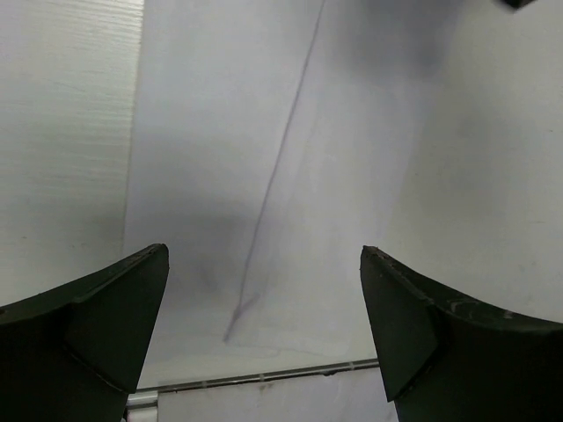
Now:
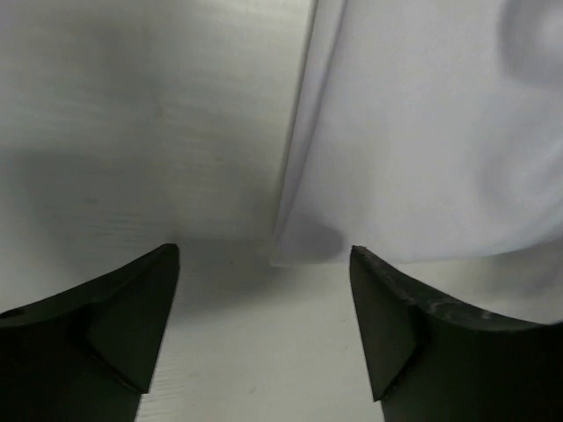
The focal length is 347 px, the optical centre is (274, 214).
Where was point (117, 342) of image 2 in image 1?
on the gripper
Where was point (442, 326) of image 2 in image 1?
on the gripper
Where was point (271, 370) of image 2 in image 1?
[288, 130]
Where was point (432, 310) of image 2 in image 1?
on the gripper
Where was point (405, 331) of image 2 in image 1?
on the gripper
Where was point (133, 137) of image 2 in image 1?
out of view
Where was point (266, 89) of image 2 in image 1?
out of view
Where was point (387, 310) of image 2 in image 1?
on the gripper
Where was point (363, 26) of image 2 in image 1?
out of view
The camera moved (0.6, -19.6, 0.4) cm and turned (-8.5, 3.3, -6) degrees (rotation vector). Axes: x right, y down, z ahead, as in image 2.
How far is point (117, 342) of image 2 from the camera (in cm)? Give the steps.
Match in image 1: it moves with the camera, so can't triangulate
Depth by eye: about 9.4 cm
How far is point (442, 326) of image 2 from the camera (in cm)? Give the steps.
Match in image 1: it moves with the camera, so can't triangulate
Depth by eye: about 6.5 cm
